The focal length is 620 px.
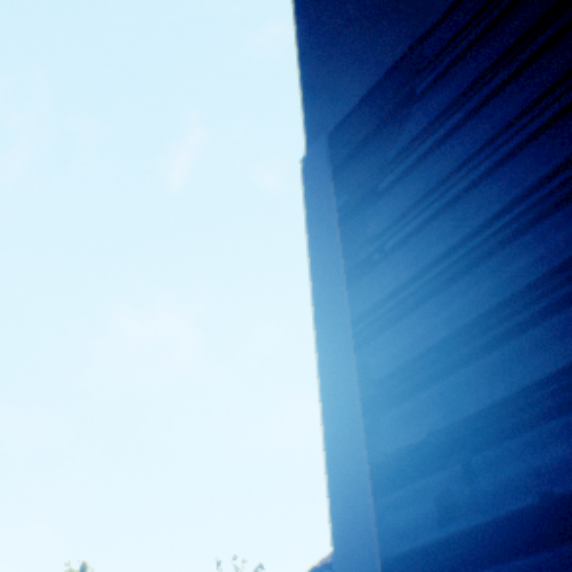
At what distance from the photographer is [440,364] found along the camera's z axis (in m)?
1.47

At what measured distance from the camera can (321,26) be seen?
2.93m

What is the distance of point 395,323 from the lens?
1661 millimetres

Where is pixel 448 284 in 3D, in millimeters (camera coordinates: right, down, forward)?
(379, 13, 1580)

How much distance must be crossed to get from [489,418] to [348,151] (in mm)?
1213

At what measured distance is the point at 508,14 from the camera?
1.90 metres

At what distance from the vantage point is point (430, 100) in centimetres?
201

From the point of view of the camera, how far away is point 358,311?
5.93ft

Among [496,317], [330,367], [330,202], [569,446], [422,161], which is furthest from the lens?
[330,202]

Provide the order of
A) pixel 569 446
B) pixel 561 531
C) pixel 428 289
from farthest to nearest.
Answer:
pixel 428 289, pixel 569 446, pixel 561 531

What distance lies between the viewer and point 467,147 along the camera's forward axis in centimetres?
177

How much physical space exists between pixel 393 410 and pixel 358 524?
0.29 m

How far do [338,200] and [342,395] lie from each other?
0.75m

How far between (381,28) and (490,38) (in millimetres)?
636

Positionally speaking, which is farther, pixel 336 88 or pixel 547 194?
pixel 336 88

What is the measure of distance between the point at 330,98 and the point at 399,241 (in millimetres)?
939

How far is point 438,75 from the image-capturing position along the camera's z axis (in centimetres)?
204

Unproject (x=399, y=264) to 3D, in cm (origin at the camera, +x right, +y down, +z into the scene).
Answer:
(29, -4, 176)

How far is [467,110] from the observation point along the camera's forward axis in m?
1.84

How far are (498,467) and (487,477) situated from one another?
0.10 feet

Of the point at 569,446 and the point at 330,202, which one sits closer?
the point at 569,446

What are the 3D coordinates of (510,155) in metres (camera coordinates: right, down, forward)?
(0.51, -0.28, 1.63)

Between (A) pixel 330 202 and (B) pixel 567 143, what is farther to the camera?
(A) pixel 330 202
